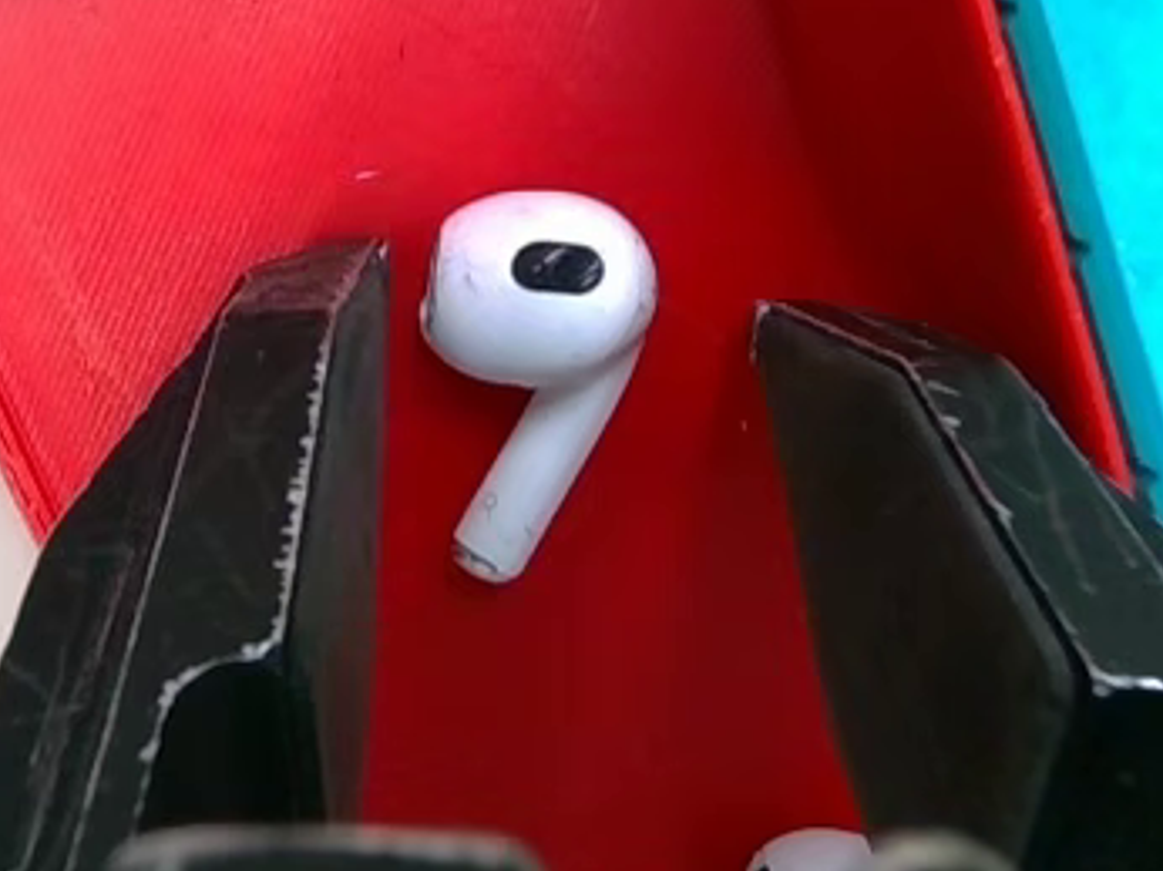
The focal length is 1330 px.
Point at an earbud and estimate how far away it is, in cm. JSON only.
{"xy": [539, 297], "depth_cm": 9.8}
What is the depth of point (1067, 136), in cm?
8.4
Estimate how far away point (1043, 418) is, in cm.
7.6
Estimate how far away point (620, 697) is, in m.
0.11
